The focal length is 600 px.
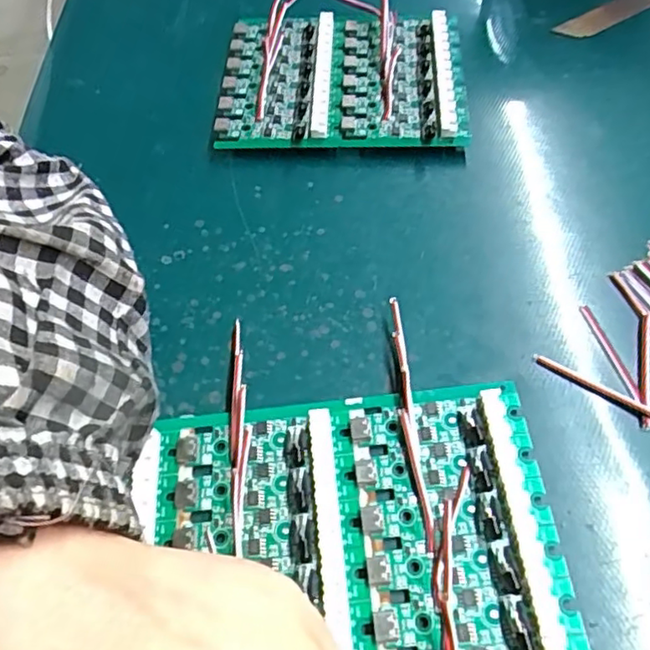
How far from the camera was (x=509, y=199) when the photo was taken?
273 millimetres

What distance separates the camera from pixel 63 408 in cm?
16.9

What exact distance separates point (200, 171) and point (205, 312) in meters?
0.084

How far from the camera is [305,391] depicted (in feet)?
0.769

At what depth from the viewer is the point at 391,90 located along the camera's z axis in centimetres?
30.1

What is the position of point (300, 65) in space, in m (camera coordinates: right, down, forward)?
(-0.013, -0.139, 0.319)

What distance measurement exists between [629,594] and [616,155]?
195 millimetres

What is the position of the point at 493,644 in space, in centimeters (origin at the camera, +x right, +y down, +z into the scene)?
(5.1, 9.7, 18.5)

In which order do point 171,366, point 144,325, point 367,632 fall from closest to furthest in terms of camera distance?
point 367,632 < point 144,325 < point 171,366

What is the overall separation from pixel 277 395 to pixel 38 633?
120 mm

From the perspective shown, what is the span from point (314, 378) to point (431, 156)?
0.416 ft

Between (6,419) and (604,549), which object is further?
(604,549)

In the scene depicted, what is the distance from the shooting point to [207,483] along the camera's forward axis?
21.6 centimetres

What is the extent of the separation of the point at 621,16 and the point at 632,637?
31.3cm

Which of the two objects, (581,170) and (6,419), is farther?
(581,170)

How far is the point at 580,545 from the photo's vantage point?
200mm

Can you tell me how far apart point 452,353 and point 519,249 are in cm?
6.1

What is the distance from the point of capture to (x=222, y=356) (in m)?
0.245

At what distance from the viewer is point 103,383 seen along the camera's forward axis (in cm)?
17.9

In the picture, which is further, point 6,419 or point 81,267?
point 81,267

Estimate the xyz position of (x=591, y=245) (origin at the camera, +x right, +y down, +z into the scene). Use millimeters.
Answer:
(116, -35, 259)

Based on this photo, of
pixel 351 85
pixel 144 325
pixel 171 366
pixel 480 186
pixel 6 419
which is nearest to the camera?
pixel 6 419

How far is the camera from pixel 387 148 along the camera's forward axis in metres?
0.289
